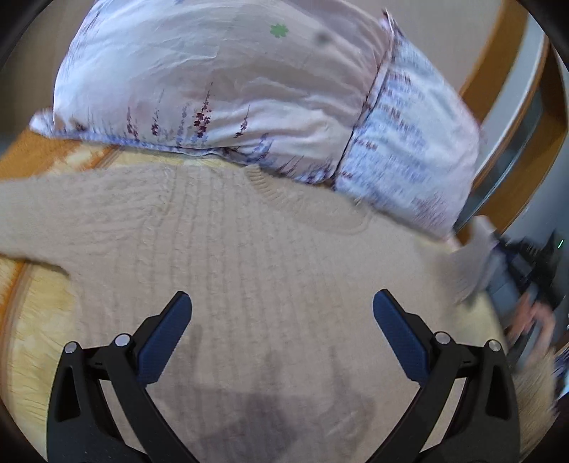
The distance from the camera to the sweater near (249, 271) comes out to 7.4 inches.
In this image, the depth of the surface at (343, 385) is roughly 5.7 inches.
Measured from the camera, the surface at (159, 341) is 2.7 inches away.
